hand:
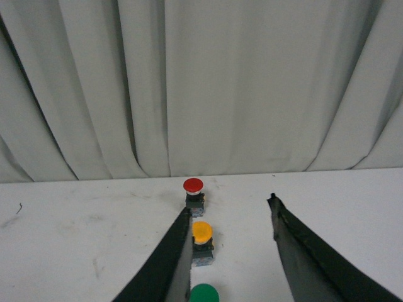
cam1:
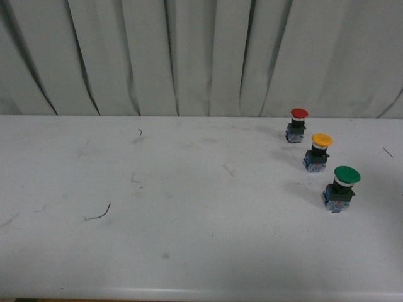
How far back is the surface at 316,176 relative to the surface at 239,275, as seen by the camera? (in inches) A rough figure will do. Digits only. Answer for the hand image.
8
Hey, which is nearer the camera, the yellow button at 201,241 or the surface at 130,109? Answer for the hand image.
yellow button at 201,241
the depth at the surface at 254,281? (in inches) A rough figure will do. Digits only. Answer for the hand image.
15
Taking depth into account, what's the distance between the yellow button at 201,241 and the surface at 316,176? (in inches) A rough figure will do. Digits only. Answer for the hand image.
15
